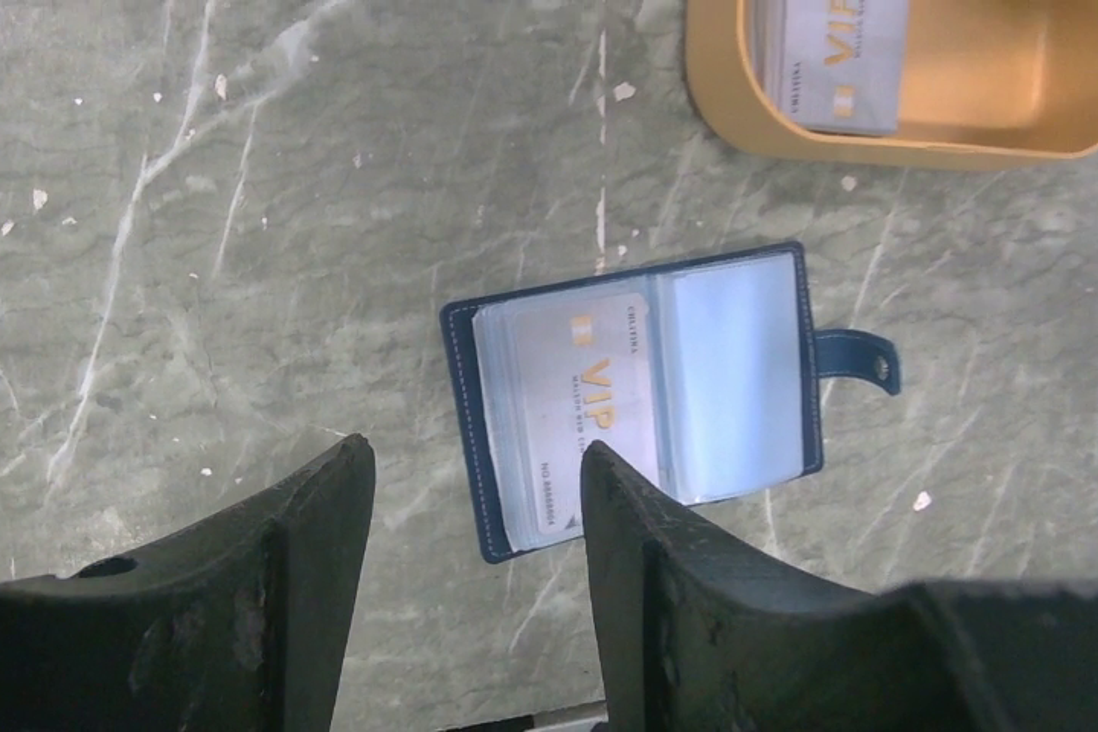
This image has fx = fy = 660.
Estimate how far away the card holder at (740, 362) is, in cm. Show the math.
Real span ≈ 17.3 cm
Edge pixels: (463, 434), (896, 356)
Span in pixels = √((896 - 463)² + (434 - 356)²) = 440 px
Distance from the camera = focal length · real span / span in pixels = 660 · 17.3 / 440 = 25.9 cm
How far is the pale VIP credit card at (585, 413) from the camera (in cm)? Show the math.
Real span ≈ 5.1 cm
Edge pixels: (527, 420), (653, 406)
Span in pixels = √((653 - 527)² + (420 - 406)²) = 127 px
Distance from the camera = focal length · real span / span in pixels = 660 · 5.1 / 127 = 26.5 cm
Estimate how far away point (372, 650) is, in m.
0.256
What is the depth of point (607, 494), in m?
0.111
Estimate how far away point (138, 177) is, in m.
0.213
